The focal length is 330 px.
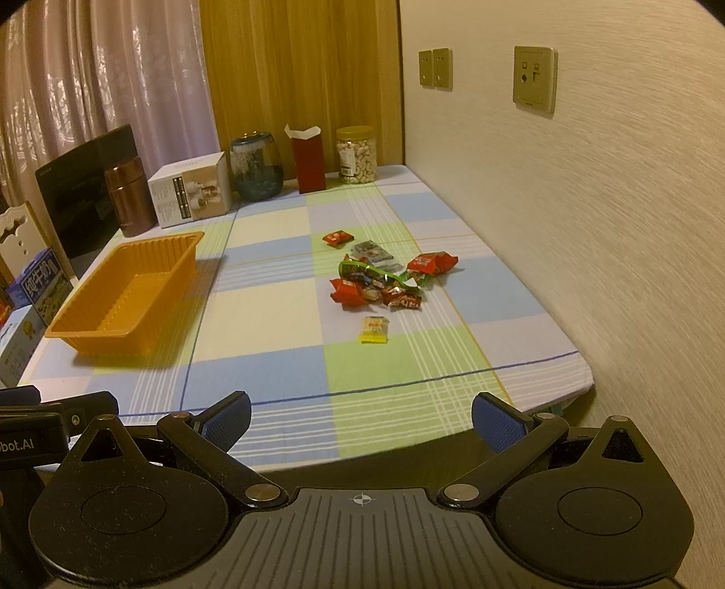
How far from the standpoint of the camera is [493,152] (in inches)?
18.25

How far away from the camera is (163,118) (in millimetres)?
1307

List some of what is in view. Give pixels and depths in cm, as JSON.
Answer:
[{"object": "empty orange plastic tray", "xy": [127, 295], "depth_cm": 52.2}, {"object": "wall", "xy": [589, 227], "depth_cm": 30.2}, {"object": "yellow packet", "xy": [374, 330], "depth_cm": 39.8}, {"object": "lone red packet", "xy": [338, 237], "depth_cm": 57.1}]

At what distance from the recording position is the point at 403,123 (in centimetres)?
83.7

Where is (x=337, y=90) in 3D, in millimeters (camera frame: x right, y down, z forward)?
(-59, -584, 748)

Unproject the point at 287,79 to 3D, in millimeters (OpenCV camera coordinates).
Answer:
(-188, -599, 703)

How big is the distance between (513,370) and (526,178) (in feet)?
0.86

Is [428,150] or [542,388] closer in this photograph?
[542,388]

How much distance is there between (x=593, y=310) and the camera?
0.32 metres

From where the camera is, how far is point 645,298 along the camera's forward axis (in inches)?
9.37

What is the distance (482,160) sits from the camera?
50.6cm

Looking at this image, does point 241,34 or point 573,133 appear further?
point 241,34

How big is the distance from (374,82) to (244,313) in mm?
706

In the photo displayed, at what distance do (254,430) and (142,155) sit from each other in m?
1.80

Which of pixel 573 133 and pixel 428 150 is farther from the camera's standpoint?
pixel 428 150

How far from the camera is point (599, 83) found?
21.3 centimetres

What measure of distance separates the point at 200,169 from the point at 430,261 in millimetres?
571

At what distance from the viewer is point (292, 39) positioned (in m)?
0.63
